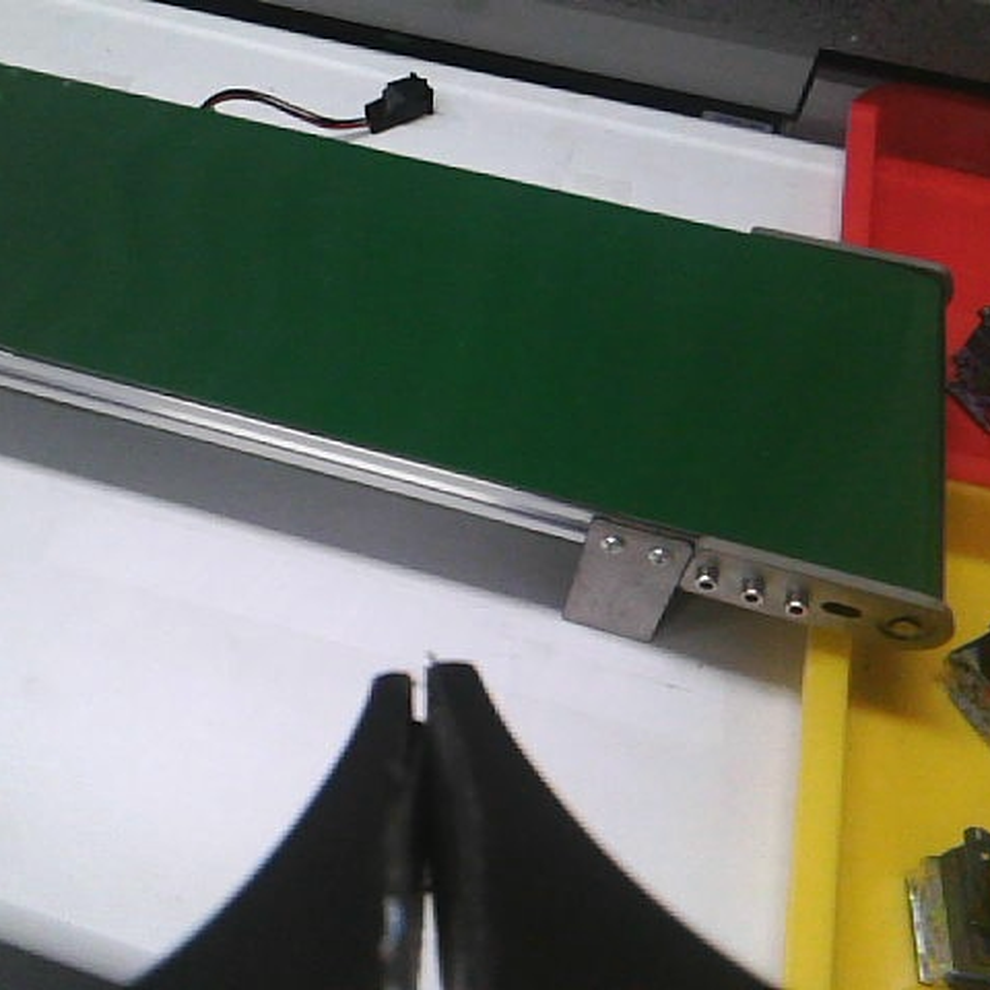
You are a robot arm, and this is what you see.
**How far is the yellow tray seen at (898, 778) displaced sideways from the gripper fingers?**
6.3 in right to line up with the yellow tray seen at (898, 778).

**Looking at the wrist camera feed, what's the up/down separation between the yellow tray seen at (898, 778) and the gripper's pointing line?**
The yellow tray seen at (898, 778) is 5.9 in down.

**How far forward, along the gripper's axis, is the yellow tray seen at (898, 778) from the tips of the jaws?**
7.7 in in the pointing direction.

